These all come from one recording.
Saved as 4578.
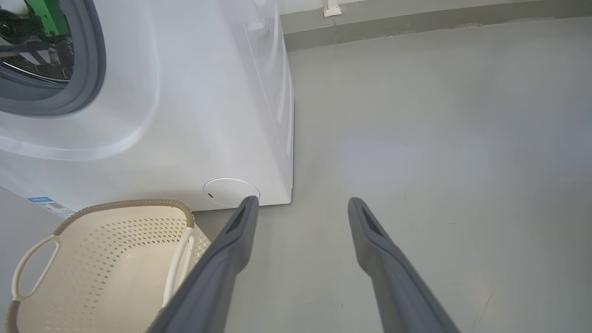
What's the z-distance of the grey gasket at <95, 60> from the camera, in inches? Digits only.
9.4
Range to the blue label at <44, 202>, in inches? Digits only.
17.4
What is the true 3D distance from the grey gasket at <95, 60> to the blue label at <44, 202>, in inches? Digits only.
16.3
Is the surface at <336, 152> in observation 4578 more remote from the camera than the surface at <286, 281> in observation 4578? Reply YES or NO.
YES
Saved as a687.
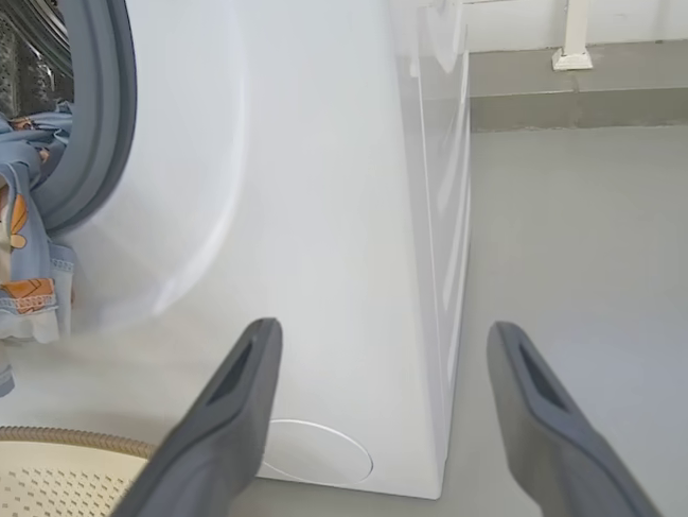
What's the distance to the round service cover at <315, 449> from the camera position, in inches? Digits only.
16.0
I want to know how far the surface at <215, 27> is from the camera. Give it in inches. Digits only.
8.7
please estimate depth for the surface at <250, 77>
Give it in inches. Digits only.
8.5
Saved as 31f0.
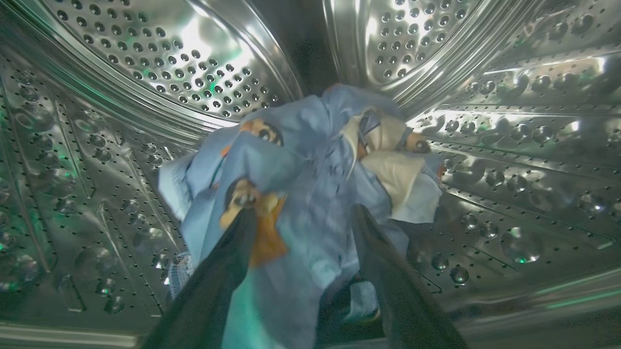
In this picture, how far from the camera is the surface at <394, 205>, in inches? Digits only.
3.8
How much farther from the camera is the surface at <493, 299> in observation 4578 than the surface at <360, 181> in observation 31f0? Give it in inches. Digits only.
8.5
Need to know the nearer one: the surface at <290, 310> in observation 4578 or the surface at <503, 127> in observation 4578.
surface at <290, 310> in observation 4578
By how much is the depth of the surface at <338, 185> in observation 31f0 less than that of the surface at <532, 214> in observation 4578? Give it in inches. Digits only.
11.0
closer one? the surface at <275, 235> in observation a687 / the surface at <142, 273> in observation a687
surface at <275, 235> in observation a687
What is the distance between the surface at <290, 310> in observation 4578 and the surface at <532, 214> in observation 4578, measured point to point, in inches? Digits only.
17.5
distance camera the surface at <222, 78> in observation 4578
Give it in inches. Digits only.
9.4
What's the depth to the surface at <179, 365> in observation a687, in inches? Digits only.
14.5
